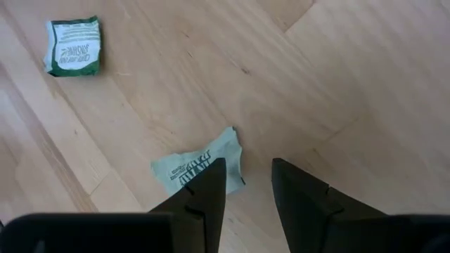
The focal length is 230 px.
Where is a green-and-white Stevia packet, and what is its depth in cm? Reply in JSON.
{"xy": [71, 59], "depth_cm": 15.0}
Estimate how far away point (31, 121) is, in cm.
20.0
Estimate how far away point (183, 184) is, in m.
0.13
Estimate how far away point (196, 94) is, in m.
0.12
